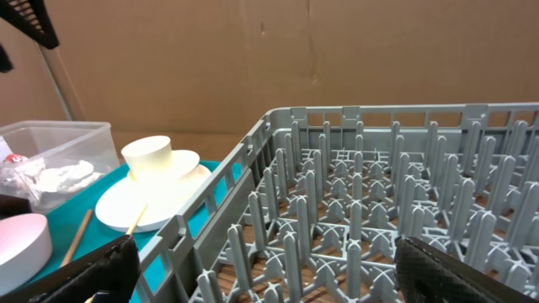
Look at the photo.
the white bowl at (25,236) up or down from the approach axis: down
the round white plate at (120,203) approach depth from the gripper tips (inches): 10.9
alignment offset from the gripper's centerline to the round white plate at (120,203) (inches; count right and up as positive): -9.0, -7.1
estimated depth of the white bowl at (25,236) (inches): 13.3
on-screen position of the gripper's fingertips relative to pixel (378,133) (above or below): below
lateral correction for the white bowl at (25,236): left
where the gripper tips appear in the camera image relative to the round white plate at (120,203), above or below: below
